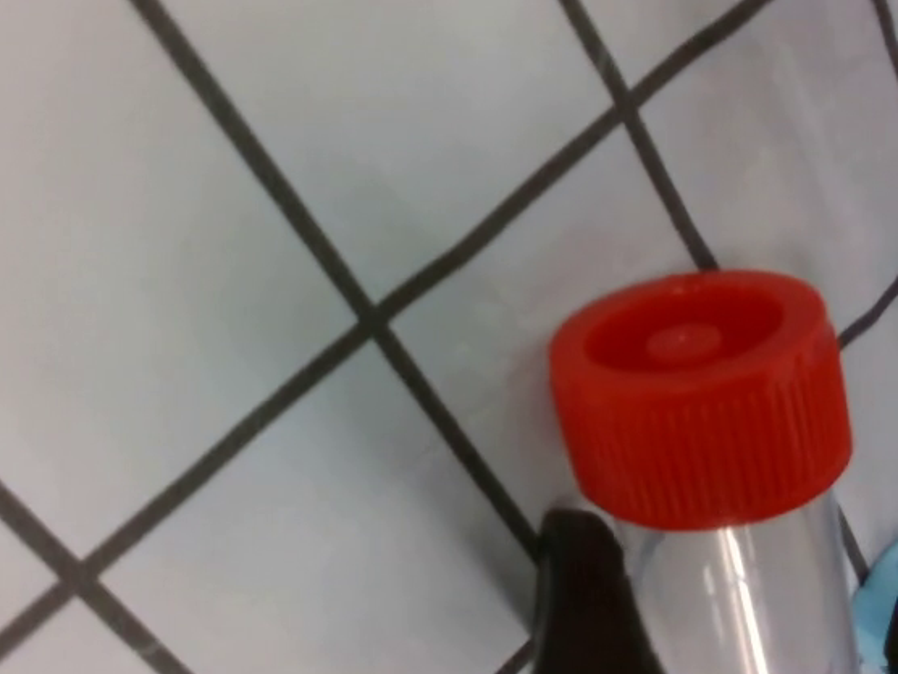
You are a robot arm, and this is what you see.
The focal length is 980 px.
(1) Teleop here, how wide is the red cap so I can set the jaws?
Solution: 0.030 m
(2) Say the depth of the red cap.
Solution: 0.102 m
